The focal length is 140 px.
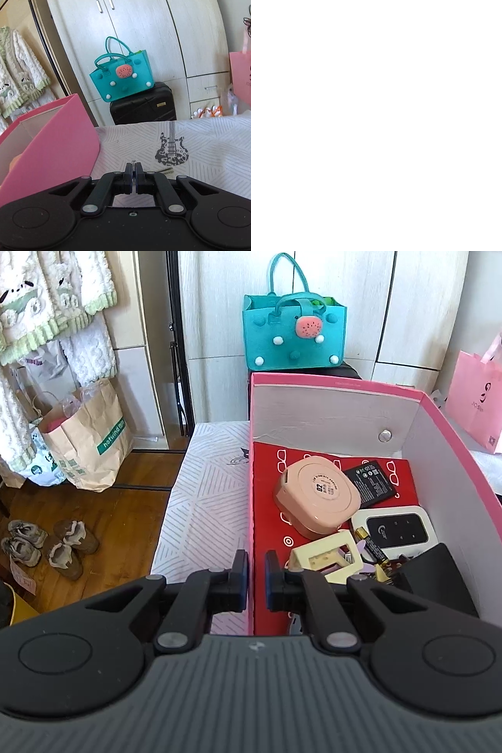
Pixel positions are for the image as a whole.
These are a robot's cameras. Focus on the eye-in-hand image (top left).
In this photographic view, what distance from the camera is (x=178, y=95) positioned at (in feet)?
3.121

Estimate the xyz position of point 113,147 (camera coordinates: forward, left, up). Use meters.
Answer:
(0.266, 0.022, -0.040)

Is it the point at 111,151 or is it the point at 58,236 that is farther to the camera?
the point at 111,151

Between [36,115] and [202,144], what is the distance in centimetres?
32.8

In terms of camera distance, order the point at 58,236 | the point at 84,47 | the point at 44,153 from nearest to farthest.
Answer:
1. the point at 58,236
2. the point at 44,153
3. the point at 84,47

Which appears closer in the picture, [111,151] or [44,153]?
[44,153]

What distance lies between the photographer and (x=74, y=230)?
0.136 feet

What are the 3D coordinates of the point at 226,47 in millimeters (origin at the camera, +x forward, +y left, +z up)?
(702, -672, 545)

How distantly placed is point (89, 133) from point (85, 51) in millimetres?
794

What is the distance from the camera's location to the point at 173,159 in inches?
7.92

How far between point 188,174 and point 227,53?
1.002 meters

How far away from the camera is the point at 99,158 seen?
0.831 feet

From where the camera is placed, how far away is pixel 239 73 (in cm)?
55.4

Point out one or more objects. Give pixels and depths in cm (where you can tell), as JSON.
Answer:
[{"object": "bed", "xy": [222, 154], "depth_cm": 17.3}, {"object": "metal key ring", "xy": [134, 164]}]

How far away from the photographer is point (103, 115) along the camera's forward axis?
1091 mm

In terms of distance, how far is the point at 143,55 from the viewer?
66.8cm

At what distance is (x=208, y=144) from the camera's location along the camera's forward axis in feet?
0.653

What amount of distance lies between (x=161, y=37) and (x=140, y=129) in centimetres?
74.1
